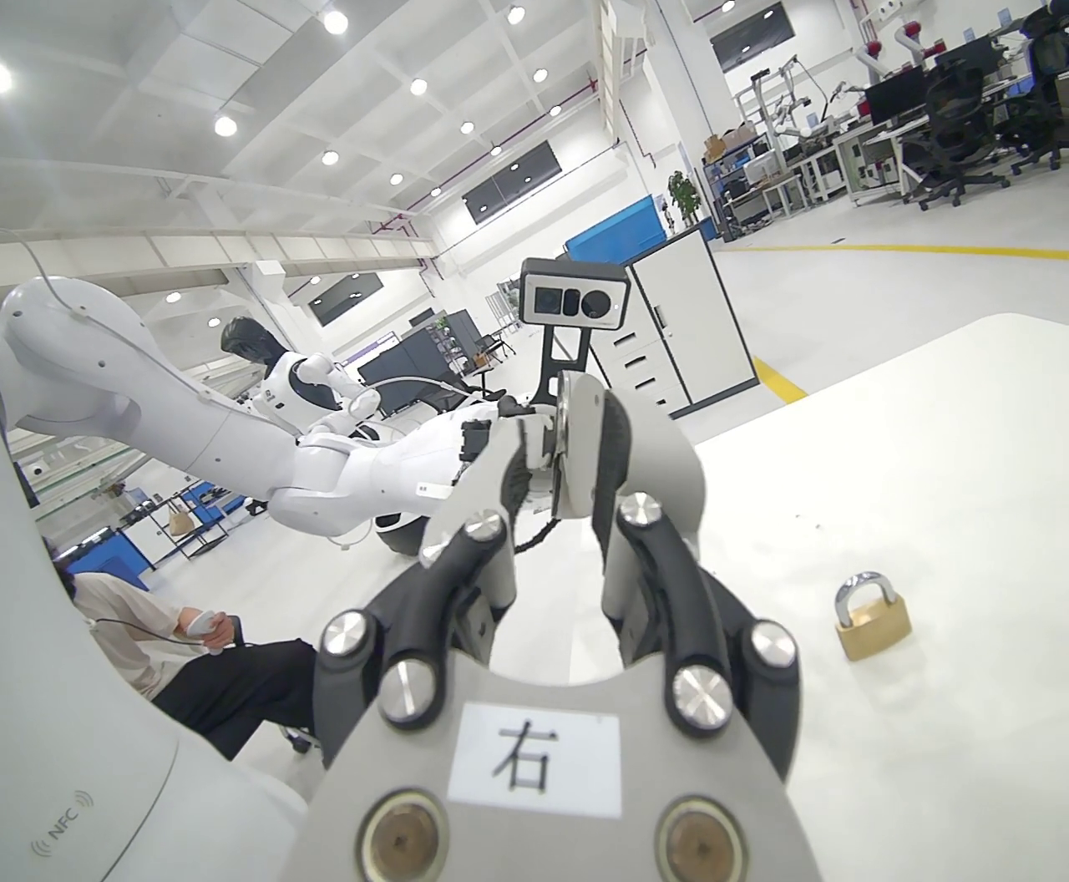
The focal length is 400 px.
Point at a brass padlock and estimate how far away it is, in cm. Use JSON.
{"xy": [873, 622], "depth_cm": 23.8}
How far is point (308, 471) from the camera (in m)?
0.419
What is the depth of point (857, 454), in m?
0.400
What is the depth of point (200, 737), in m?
0.301
